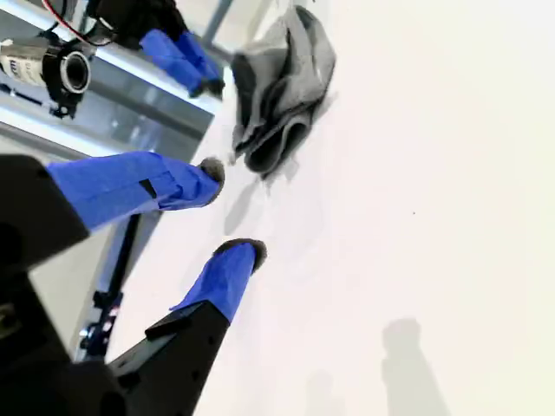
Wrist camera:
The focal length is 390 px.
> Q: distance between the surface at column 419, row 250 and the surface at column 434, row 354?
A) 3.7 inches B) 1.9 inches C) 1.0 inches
B
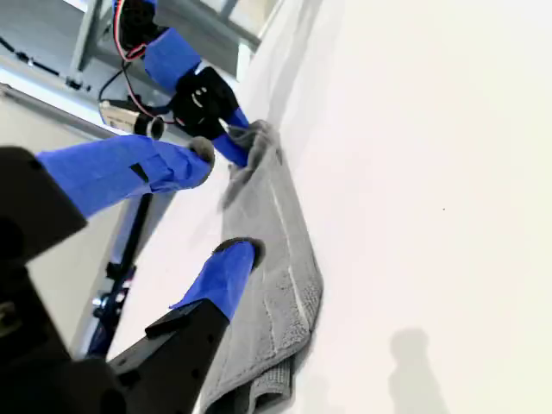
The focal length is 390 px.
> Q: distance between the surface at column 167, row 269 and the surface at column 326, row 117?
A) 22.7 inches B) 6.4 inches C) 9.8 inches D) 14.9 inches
D
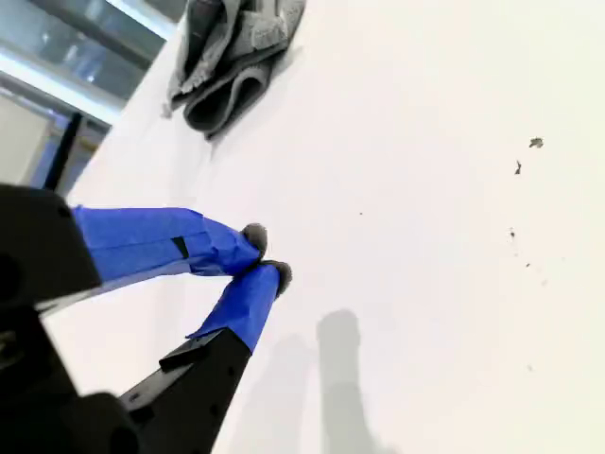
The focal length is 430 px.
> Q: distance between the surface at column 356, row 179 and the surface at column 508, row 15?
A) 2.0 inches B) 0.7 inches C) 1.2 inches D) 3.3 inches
D
